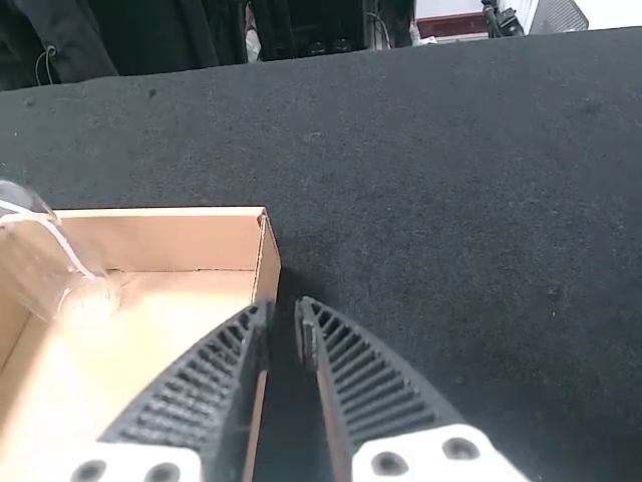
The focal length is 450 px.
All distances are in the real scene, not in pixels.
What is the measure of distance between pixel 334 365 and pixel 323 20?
1246 mm

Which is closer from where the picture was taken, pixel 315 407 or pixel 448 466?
pixel 448 466

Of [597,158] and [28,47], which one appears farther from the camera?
[28,47]

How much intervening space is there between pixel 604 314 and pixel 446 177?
12.4 cm

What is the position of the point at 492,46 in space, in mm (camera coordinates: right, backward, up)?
(137, -384, 164)

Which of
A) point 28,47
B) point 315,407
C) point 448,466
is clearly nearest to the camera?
point 448,466

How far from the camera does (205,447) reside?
8.2 centimetres

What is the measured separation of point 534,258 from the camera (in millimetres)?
264

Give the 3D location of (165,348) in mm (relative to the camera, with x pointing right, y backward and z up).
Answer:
(-92, -253, -60)

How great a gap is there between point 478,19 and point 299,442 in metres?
1.28

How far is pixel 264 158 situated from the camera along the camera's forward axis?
0.33 meters

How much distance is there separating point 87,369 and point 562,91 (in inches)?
14.63

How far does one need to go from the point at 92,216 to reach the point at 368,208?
0.16 m

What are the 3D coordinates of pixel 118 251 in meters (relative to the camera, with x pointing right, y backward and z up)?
(-0.126, -0.272, -0.006)

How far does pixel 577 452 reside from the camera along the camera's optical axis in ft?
0.67

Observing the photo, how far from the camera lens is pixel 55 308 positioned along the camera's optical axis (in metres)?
0.26

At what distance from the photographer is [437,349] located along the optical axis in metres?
0.24

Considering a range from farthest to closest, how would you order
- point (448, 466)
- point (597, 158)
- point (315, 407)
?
point (597, 158), point (315, 407), point (448, 466)

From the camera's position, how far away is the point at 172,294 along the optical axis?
10.73 inches

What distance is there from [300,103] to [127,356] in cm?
22.6

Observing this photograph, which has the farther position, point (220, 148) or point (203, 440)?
point (220, 148)

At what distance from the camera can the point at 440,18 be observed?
1225mm

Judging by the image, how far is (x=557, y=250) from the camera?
10.46 inches
